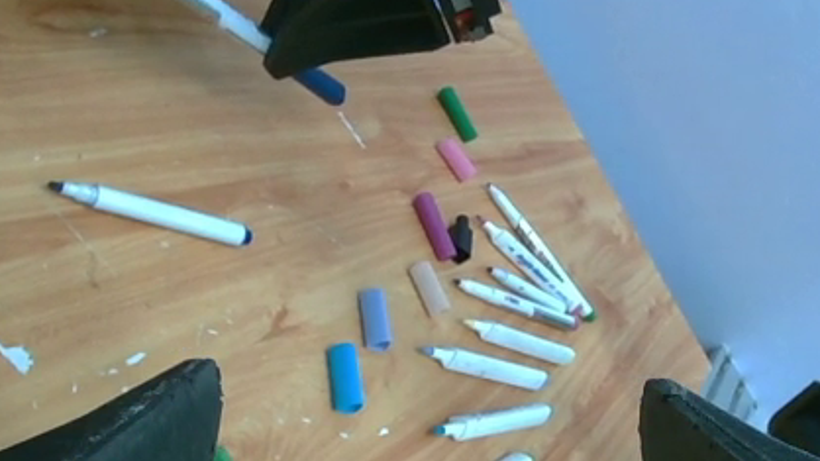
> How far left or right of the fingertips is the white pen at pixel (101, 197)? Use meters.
0.126 to the left
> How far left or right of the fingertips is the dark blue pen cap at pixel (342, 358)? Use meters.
0.042 to the left
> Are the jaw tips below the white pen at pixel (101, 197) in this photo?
yes
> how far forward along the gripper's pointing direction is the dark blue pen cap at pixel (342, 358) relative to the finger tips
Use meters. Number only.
0.119
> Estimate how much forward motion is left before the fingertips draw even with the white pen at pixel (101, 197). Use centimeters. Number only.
12.8
